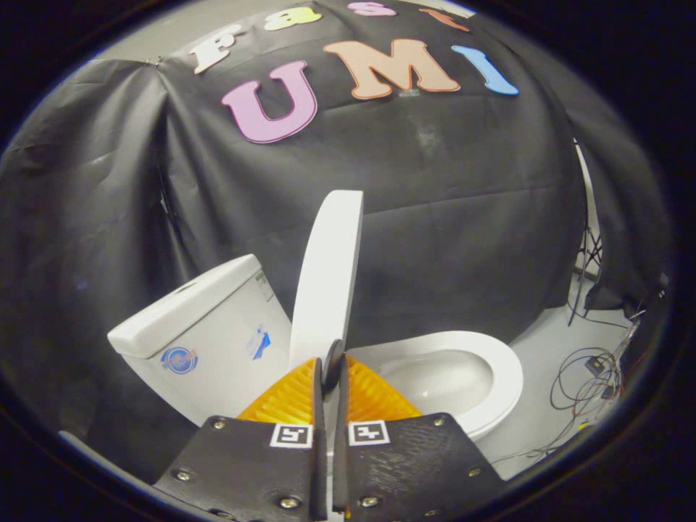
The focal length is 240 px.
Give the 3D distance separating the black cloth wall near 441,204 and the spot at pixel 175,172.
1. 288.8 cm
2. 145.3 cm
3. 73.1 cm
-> 3
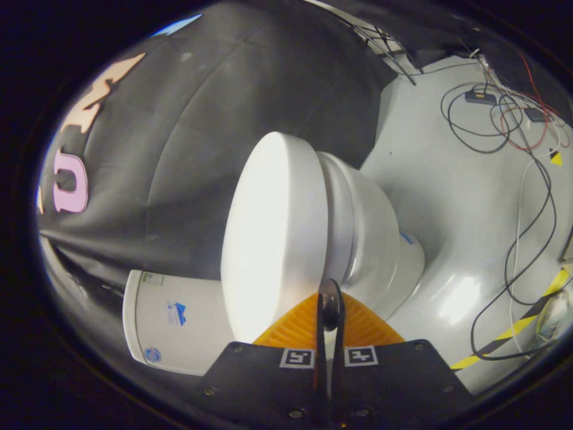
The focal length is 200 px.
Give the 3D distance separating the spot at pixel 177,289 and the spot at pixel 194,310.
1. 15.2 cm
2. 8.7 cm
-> 2
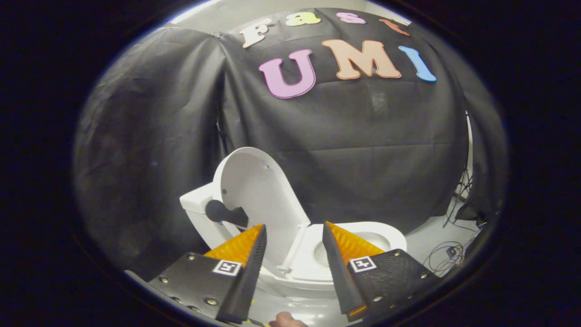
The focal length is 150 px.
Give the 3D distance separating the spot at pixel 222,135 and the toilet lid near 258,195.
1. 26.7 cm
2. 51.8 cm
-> 2
